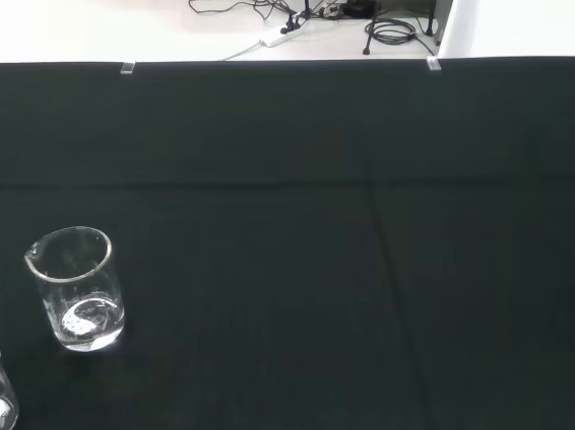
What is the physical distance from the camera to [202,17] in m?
2.792

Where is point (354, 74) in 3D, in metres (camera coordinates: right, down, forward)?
(0.106, -0.224, 0.987)

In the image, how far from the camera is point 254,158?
31.67 inches

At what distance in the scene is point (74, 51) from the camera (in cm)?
250.2

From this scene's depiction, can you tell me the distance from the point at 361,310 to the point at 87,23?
247.3 centimetres

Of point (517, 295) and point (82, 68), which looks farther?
point (82, 68)

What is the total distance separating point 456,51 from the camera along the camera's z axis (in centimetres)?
171.8

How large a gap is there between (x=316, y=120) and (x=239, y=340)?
401mm

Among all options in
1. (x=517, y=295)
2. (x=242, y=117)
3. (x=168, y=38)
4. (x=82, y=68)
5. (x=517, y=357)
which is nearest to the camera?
(x=517, y=357)

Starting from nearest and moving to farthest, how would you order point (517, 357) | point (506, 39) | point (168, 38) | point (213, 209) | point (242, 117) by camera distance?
point (517, 357) → point (213, 209) → point (242, 117) → point (506, 39) → point (168, 38)

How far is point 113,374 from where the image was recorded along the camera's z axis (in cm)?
55.1

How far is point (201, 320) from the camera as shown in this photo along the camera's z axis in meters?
0.599

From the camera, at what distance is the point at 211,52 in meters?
2.537

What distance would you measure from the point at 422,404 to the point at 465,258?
19.5 centimetres

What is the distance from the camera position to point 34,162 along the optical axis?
2.576 feet

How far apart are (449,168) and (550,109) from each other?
9.26 inches

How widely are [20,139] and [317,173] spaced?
39.6 cm

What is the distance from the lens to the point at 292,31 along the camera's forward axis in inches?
106.75

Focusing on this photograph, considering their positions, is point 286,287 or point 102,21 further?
point 102,21

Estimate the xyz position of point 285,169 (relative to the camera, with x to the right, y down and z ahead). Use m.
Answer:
(-0.002, -0.058, 0.789)

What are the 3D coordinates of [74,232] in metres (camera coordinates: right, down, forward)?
(-0.190, 0.016, 0.555)

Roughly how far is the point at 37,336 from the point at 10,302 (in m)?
0.055

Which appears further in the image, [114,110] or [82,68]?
[82,68]
